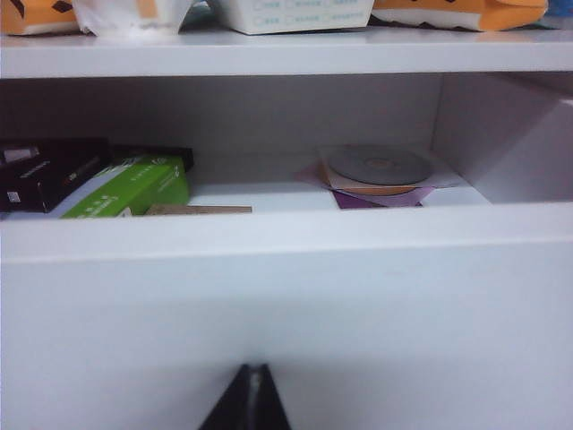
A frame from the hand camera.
Prompt: In the actual world, pixel [209, 344] is how far from pixel [52, 57]? Use cm. Format: JSON
Response: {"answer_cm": 23.6}

Prompt: How far is pixel [454, 358] from where the picture was taken? Use cm. Format: JSON
Response: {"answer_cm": 10.6}

Prompt: Is pixel [52, 57] in front of pixel [76, 414], as seen from the camera? Format: JSON
Response: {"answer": false}

